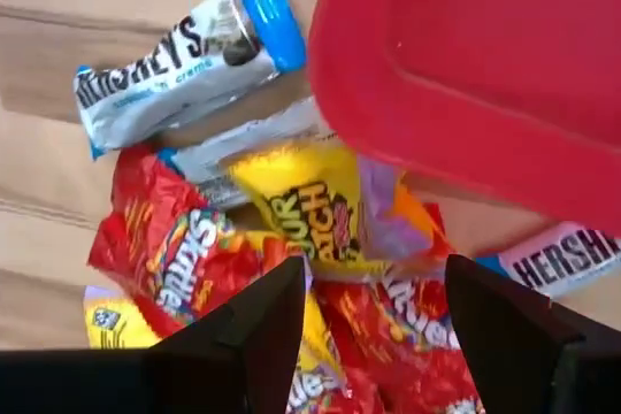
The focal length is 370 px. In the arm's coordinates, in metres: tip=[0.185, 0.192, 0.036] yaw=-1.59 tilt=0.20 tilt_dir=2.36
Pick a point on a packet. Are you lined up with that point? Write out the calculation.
Packet: pixel (235, 44)
Where the gripper would land: (384, 238)
Offset right in the picture: about -0.051 m
Offset up in the picture: about 0.057 m
Picture right, in the arm's axes = (cos(yaw), sin(yaw)) = (cos(-1.59), sin(-1.59)) = (-0.019, -1.000)
Picture up, in the arm's axes = (-sin(yaw), cos(yaw)) = (1.000, -0.019)
Move = offset right * picture right + offset up * picture up = -0.051 * (-0.019, -1.000) + 0.057 * (1.000, -0.019) = (0.058, 0.050) m
Target = tip + move = (0.185, 0.192) + (0.058, 0.050) = (0.243, 0.242) m
Length of the move = sqrt(0.058^2 + 0.050^2) = 0.077 m
Lined up (within 0.02 m)? 0.077 >= 0.02, so no
